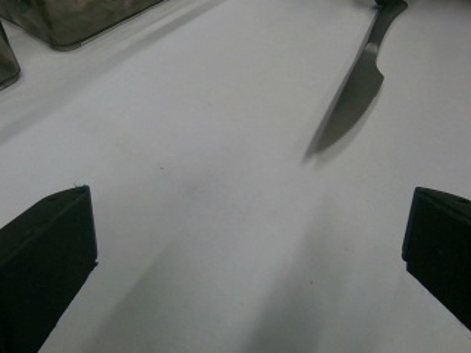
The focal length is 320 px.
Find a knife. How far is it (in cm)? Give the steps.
Location: (359, 87)
Opposite edges: (349, 72), (380, 86)
Size in pixels = sqrt((380 - 349)^2 + (86 - 72)^2) = 34 px
True size ≈ 2.2 cm
Distance from the camera = focal length * true size / size in pixels = 320 * 2.2 / 34 = 20.7 cm
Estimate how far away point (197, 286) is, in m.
0.120
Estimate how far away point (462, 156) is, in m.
0.183
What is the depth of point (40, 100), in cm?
16.6
